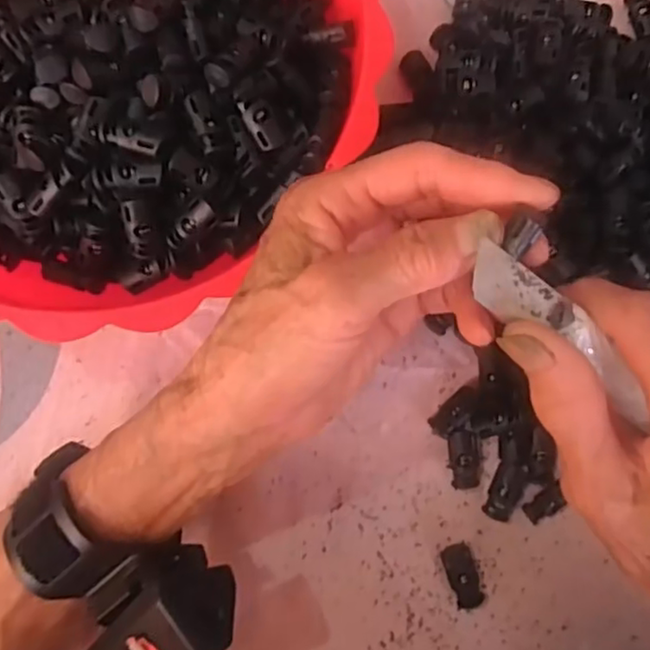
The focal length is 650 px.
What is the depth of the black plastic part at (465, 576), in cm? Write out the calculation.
Opposite edges: (453, 543), (474, 609)
Actual size ~ 3.3 cm
Apparent size = sqrt((474 - 453)**2 + (609 - 543)**2) = 69 px
Depth = focal length * actual size / apparent size = 650 * 3.3 / 69 = 31.1 cm
